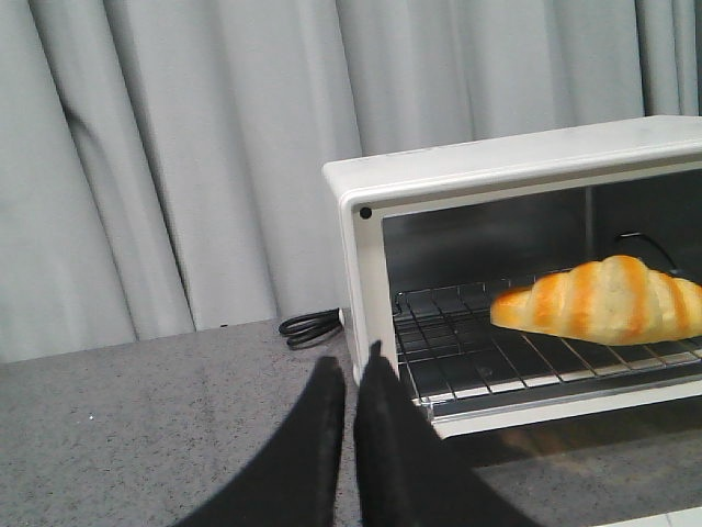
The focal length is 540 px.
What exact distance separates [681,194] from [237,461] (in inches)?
16.06

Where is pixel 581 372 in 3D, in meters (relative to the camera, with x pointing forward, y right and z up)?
(0.387, 0.164, -0.093)

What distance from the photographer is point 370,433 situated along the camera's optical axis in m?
0.087

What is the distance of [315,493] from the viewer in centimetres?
6.5

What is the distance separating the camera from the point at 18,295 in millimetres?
656

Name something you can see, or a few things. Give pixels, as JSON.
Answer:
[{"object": "black cord", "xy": [310, 327]}]

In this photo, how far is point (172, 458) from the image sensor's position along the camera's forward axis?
0.435 m

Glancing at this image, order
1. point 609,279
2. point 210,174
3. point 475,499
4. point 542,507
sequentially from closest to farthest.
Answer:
point 475,499, point 542,507, point 609,279, point 210,174

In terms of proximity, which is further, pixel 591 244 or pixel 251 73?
pixel 251 73

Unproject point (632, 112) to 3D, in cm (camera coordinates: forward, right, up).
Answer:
(72.2, 37.1, 17.1)

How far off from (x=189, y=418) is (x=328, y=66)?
15.87 inches

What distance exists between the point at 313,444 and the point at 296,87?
0.608 meters

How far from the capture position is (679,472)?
34.8 centimetres

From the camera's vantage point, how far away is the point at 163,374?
579 millimetres

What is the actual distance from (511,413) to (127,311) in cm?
49.6

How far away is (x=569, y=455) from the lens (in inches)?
14.84

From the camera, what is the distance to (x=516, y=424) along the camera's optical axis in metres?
0.360

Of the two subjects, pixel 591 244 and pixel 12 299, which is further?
pixel 12 299
